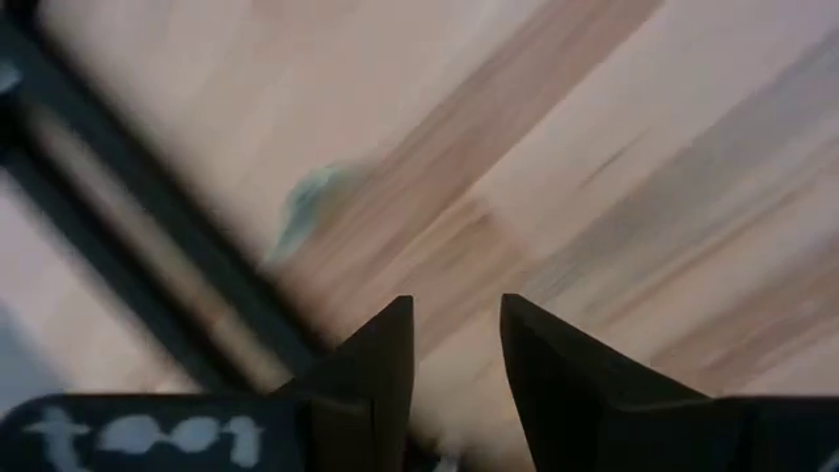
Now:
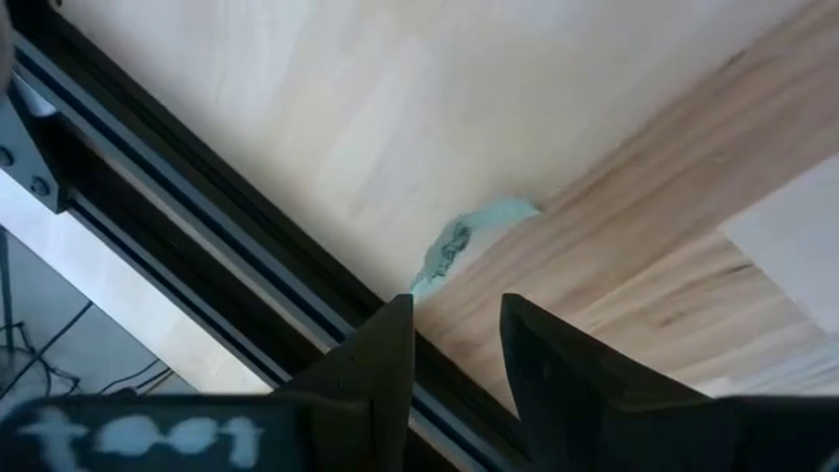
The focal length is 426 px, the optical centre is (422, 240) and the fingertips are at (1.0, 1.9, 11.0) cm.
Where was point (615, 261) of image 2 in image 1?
[413, 216]
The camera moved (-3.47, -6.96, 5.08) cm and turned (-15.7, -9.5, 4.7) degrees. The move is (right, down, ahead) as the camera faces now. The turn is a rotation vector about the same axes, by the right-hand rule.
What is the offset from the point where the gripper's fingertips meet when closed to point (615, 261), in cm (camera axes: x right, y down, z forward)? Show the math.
Same point in image 1: (413, 216)
Lens distortion: small
With the camera's turn undone = (413, 216) rotated by (15.7, 9.5, -4.7) degrees = (479, 91)
Shift in y = 91 - 261 = -170 px
Pixels from centre = 91 - 240 = -149 px
Depth = (focal length * move down - pixels from centre * move ahead) / shift = (426 * (-6.96) - (-149) * 5.08) / (-170) = (-2964.96 - (-756.92)) / (-170) = -2208.04 / (-170) = 13.0 cm
Right of the camera = (x - centre x) * depth / focal length = (615 - 422) * 13.0 / 426 = 5.9 cm
Down from the camera = (y - centre y) * depth / focal length = (261 - 240) * 13.0 / 426 = 0.6 cm
Offset = (right, down, depth) - fingertips = (5.9, 0.6, 13.0) - (1.0, 1.9, 11.0) = (4.9, -1.3, 2.0) cm
Is that point where the fingertips would close? no
